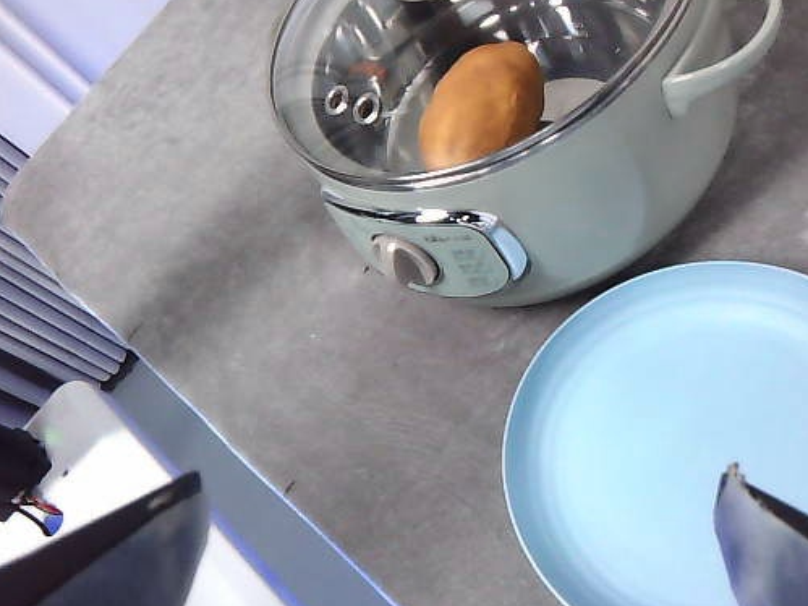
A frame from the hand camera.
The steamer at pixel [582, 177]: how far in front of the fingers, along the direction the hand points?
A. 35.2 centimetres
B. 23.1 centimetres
B
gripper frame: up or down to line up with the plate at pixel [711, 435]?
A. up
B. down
B
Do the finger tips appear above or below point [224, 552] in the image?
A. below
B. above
B
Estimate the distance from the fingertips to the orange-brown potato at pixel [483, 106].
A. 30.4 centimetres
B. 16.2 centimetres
A
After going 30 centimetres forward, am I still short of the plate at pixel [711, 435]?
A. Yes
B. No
B
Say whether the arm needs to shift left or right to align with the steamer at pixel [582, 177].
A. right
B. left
A
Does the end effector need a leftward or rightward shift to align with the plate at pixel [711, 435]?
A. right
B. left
A
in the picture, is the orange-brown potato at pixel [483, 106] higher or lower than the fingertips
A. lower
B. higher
B
